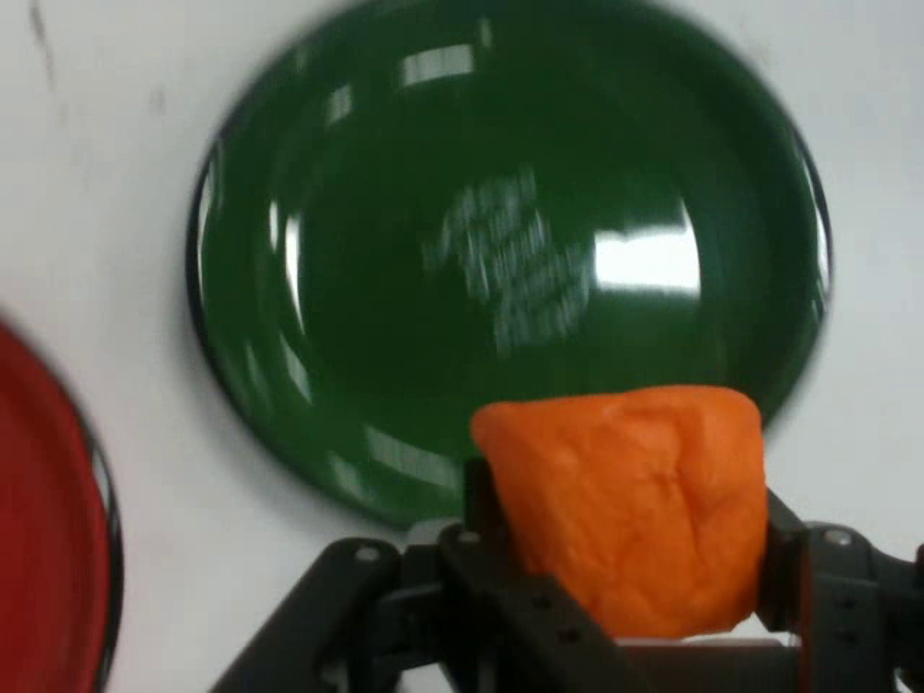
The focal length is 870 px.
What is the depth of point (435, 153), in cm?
34.2
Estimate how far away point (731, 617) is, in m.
0.142
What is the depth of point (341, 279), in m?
0.332
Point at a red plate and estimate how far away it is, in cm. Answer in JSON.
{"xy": [59, 526], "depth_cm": 30.6}
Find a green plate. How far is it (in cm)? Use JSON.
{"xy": [469, 202], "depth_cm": 33.9}
